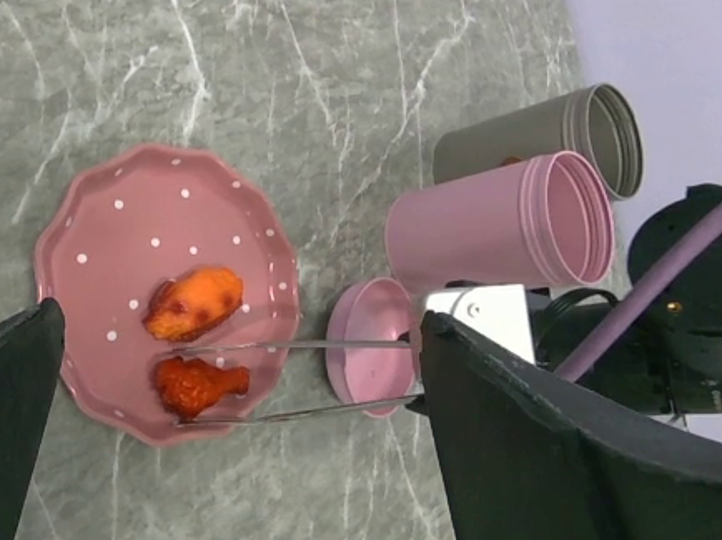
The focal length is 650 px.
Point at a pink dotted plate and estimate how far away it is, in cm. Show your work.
Location: (155, 215)
Opposite edges: (81, 408), (239, 176)
Size in the image = √((239 − 81)² + (408 − 176)²) = 281 px
Real size ≈ 19.1 cm
Depth = focal length × real size ÷ size in the image = 650 × 19.1 ÷ 281 = 44.2 cm
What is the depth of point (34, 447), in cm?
13.5
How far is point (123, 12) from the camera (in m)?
0.457
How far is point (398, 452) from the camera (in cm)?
56.0
